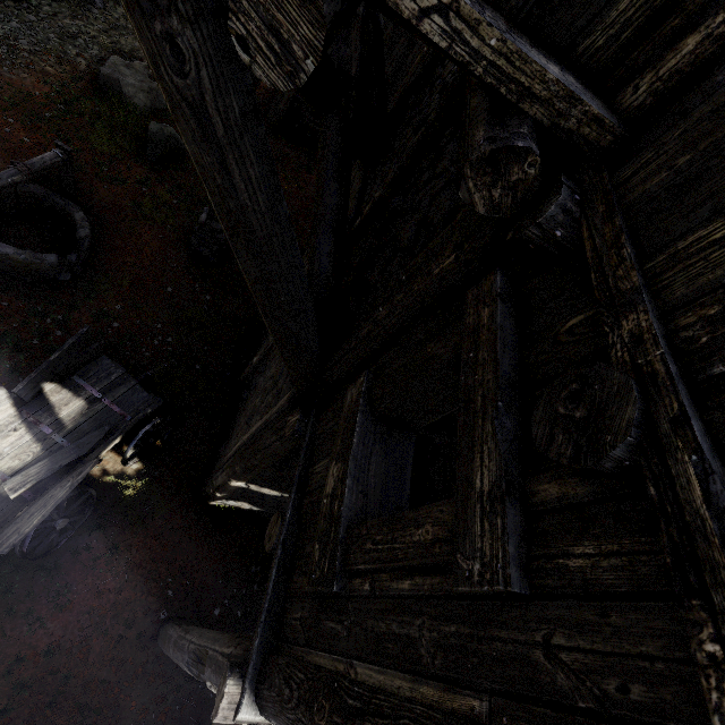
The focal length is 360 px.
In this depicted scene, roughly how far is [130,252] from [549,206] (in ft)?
32.5

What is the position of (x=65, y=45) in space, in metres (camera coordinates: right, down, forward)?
(-8.23, -8.76, 10.03)

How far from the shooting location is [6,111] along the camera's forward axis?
28.1 ft

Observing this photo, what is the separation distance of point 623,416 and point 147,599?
8048mm

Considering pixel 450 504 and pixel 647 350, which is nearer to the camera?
pixel 647 350

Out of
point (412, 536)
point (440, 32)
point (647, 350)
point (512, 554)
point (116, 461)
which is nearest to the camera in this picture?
point (647, 350)

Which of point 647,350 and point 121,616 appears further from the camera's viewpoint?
point 121,616

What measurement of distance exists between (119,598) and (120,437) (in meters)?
2.70

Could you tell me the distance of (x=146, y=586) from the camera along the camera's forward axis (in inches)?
252

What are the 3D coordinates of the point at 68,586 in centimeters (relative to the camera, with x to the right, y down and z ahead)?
(-481, 366, 594)

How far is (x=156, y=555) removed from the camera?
666cm

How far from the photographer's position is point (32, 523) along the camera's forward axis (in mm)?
5047

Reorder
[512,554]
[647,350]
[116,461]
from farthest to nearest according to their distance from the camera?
[116,461]
[512,554]
[647,350]

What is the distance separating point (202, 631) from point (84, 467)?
3218 mm

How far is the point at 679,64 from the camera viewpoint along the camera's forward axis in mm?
1311

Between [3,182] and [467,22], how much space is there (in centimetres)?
847

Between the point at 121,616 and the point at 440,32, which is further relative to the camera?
the point at 121,616

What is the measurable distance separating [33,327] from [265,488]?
582cm

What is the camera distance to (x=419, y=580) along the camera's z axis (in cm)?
152

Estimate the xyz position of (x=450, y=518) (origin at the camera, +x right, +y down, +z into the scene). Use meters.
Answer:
(0.36, 0.63, 1.47)

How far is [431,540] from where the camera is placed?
1.50m

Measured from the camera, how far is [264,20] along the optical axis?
1105 millimetres

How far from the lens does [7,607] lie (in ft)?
18.1
